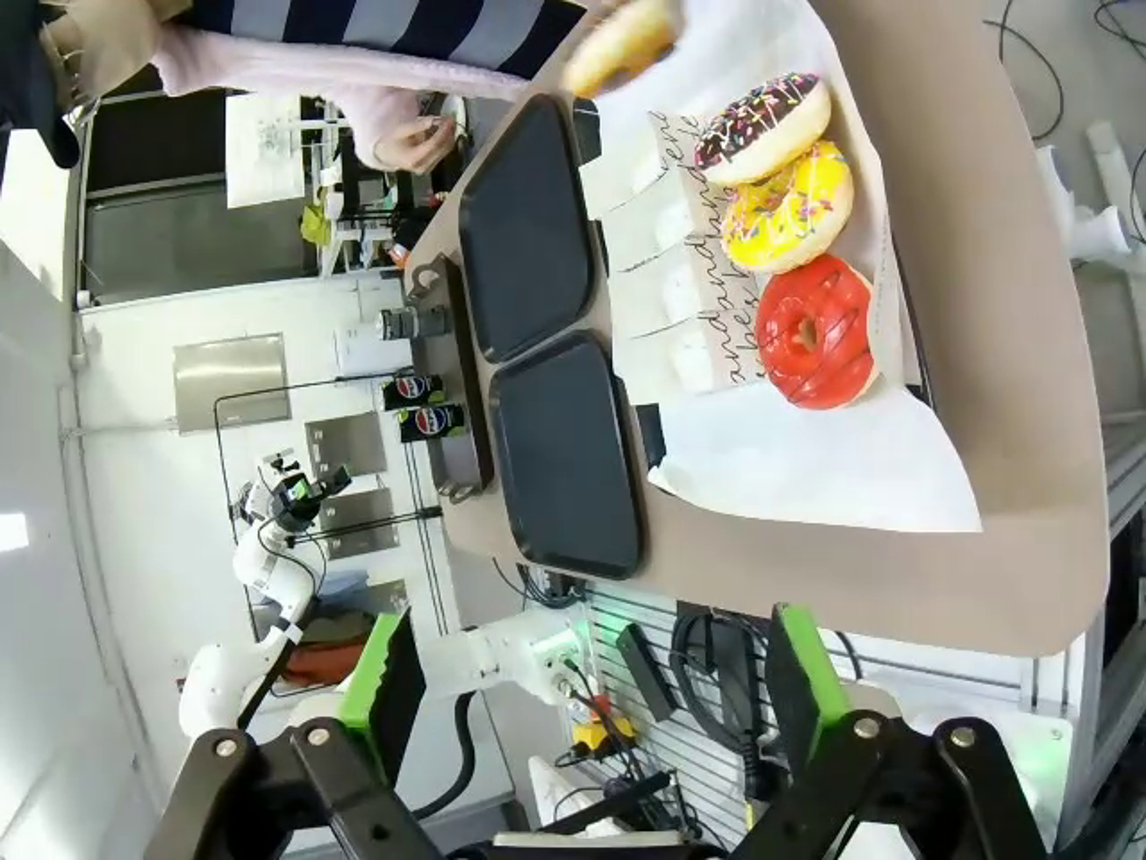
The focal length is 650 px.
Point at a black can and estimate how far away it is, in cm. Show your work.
Pixel: (407, 393)
Edge pixels: (384, 395), (442, 386)
Size in the image = √((442 - 384)² + (395 - 386)²) = 59 px
Actual size ≈ 10.4 cm
Depth = focal length × actual size / size in the image = 650 × 10.4 / 59 = 114.6 cm
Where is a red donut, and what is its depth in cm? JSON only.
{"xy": [813, 305], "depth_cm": 35.3}
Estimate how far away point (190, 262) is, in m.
3.221
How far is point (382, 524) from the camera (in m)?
3.462
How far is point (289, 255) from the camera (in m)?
3.462
